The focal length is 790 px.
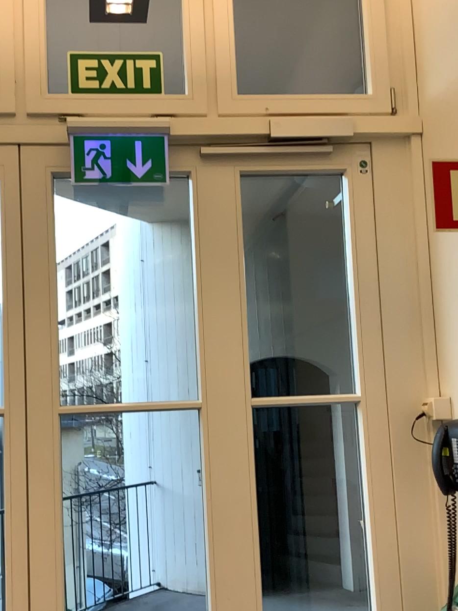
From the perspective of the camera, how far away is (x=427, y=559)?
252 cm

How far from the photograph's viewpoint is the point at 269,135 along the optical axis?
2628 mm

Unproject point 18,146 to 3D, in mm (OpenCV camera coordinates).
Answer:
(-680, -514, 2529)

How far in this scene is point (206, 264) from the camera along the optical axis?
2.56m

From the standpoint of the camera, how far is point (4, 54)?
8.51 feet

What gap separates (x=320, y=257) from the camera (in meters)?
4.30

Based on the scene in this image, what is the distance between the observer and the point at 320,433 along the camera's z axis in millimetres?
4311

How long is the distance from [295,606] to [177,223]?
2642 mm

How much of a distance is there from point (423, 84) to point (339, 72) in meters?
1.37

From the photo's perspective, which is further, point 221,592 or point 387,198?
point 387,198

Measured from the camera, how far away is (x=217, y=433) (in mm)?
2484

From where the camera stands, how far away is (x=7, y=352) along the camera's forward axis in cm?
245

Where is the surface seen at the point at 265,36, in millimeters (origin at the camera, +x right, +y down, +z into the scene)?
(177, -1320, 3923)

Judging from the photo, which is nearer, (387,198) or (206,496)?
(206,496)

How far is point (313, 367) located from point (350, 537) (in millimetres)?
933

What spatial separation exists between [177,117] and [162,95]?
0.10 metres

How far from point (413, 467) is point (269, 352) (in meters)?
1.91

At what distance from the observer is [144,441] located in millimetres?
4845

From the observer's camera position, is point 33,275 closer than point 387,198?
Yes

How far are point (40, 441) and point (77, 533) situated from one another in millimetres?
2530

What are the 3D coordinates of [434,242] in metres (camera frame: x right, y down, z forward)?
(0.66, -0.20, 2.58)
